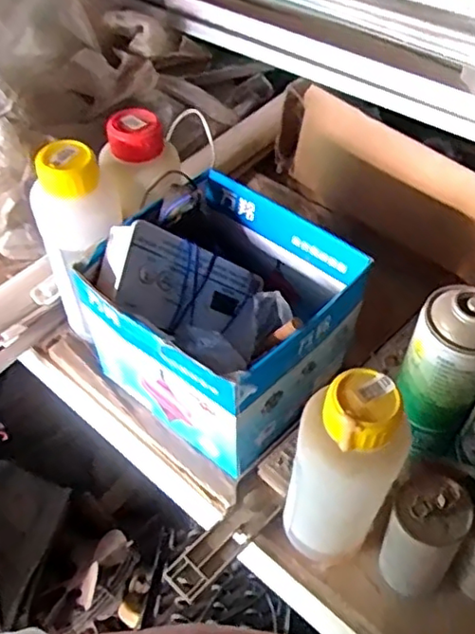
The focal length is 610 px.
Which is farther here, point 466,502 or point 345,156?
point 345,156

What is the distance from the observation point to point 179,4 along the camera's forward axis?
72.8 centimetres

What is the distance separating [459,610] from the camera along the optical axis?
441 mm

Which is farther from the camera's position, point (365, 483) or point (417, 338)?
point (417, 338)

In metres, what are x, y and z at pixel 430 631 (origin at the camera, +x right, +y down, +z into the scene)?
(0.145, 0.236, 0.435)

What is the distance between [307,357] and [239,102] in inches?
16.31

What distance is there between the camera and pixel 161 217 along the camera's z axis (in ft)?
1.652

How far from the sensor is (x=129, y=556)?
1157mm

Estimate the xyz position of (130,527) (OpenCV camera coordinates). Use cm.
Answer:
(-23.2, 45.9, 131.2)

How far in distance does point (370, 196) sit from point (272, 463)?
329mm

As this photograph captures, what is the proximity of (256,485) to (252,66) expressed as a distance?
0.533 m

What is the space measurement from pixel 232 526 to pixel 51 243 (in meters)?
0.272

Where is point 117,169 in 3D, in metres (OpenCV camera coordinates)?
(-0.098, -0.120, 0.515)

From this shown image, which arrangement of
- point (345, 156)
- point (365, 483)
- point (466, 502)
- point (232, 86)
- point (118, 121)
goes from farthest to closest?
point (232, 86) > point (345, 156) > point (118, 121) > point (466, 502) > point (365, 483)

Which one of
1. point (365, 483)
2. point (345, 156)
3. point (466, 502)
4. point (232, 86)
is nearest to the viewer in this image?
point (365, 483)

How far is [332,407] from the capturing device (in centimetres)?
33.8

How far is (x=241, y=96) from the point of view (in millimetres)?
758

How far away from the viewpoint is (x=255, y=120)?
74.8cm

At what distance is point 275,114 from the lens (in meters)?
0.748

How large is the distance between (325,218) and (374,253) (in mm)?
70

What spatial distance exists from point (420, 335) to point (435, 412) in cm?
7.3

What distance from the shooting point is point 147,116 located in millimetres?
506
